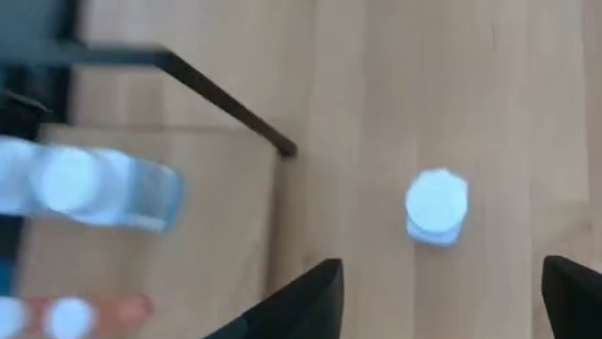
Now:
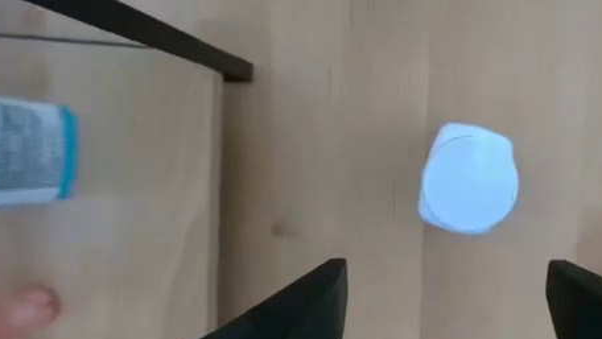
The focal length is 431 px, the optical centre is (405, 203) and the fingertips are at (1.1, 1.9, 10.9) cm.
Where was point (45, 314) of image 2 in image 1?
[140, 313]
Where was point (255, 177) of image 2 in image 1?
[293, 222]
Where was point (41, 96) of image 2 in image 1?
[166, 164]
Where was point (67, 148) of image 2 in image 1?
[176, 196]
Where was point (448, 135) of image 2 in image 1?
[423, 176]
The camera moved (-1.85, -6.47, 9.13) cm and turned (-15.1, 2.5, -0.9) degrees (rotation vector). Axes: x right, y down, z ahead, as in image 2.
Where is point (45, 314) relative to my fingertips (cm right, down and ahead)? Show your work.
Same point in image 1: (140, 313)
Lens distortion: small
With the camera's turn undone = (140, 313) rotated by (15.1, -2.5, 0.9) degrees = (121, 194)
Shift in y = 194 − 314 = -120 px
Pixels from centre = 194 − 203 = -9 px
Depth = (focal length × move down − pixels from centre × move ahead) ÷ shift = (431 × (-6.47) − (-9) × 9.13) ÷ (-120) = (-2788.57 − (-82.17)) ÷ (-120) = -2706.4 ÷ (-120) = 22.6 cm
Right of the camera ≈ -19.2 cm
Down from the camera ≈ 5.9 cm
Offset = (right, down, depth) − fingertips = (-19.2, 5.9, 22.6) − (1.1, 1.9, 10.9) = (-20.3, 4.0, 11.7) cm
Would closing now pinch that exact spot? no
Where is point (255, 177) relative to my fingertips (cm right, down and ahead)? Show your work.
Same point in image 1: (293, 222)
Lens distortion: small
With the camera's turn undone = (293, 222) rotated by (15.1, -2.5, 0.9) degrees = (270, 104)
Shift in y = 104 − 177 = -73 px
Pixels from centre = 104 − 203 = -99 px
Depth = (focal length × move down − pixels from centre × move ahead) ÷ shift = (431 × (-6.47) − (-99) × 9.13) ÷ (-73) = (-2788.57 − (-903.87)) ÷ (-73) = -1884.7 ÷ (-73) = 25.8 cm
Right of the camera = (x − centre x) × depth ÷ focal length = (255 − 405) × 25.8 ÷ 431 = -9.0 cm
Down from the camera = (y − centre y) × depth ÷ focal length = (177 − 203) × 25.8 ÷ 431 = -1.6 cm
Offset = (right, down, depth) − fingertips = (-9.0, -1.6, 25.8) − (1.1, 1.9, 10.9) = (-10.1, -3.5, 14.9) cm
Would closing now pinch that exact spot? no
